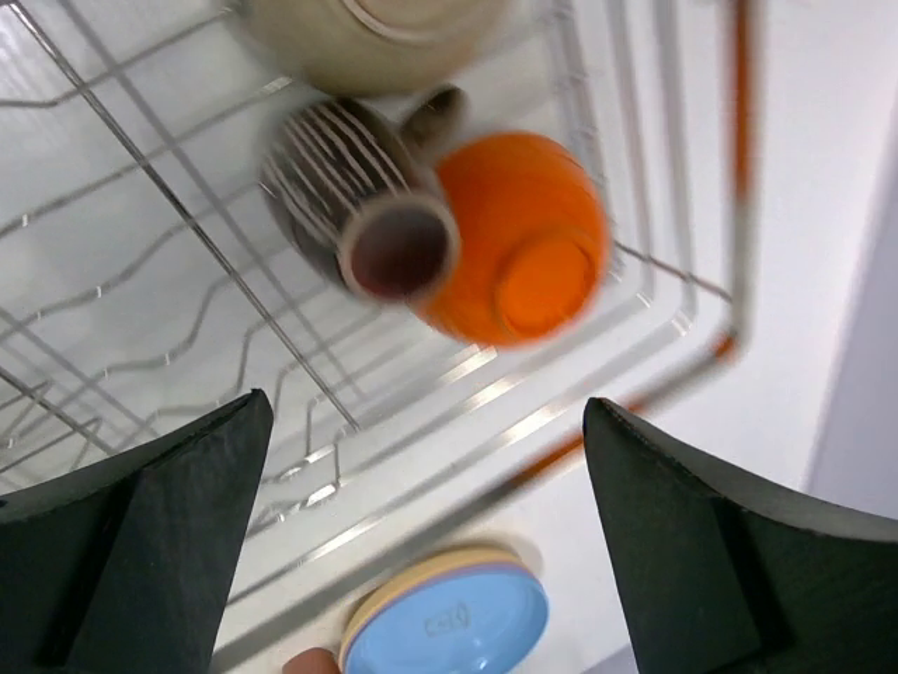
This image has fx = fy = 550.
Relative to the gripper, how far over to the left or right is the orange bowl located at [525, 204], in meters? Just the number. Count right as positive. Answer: +0.039
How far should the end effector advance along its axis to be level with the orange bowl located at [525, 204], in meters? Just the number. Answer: 0.118
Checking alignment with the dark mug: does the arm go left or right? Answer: left
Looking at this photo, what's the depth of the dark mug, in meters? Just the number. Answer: 0.175
